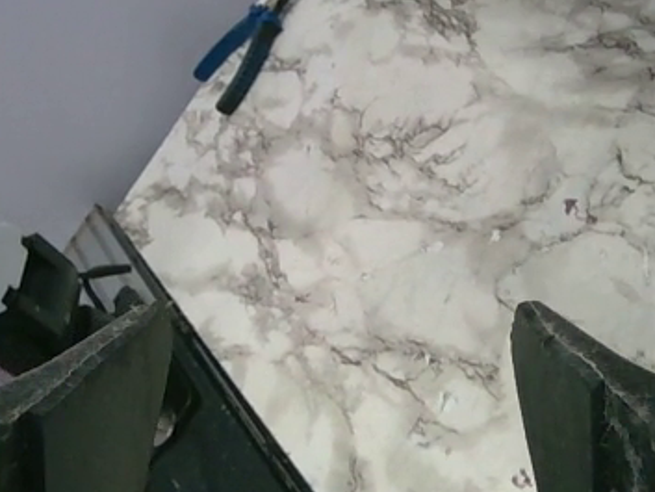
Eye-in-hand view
[request] Please report the distance between the lens and the surface at <115, 394>.
Options: 225 millimeters | 119 millimeters
[reply] 119 millimeters
[request] Which is farther from the spot the photo was taken from, the surface at <32, 12> or the surface at <520, 39>?
Options: the surface at <520, 39> | the surface at <32, 12>
[reply] the surface at <32, 12>
[request] Which one is less deep in the scene, the surface at <288, 361> or the surface at <93, 106>?
Options: the surface at <288, 361> | the surface at <93, 106>
[reply] the surface at <288, 361>
[request] What's the distance between the surface at <520, 39> and the surface at <264, 323>?
Options: 134 millimeters | 499 millimeters | 962 millimeters | 258 millimeters
[reply] 258 millimeters
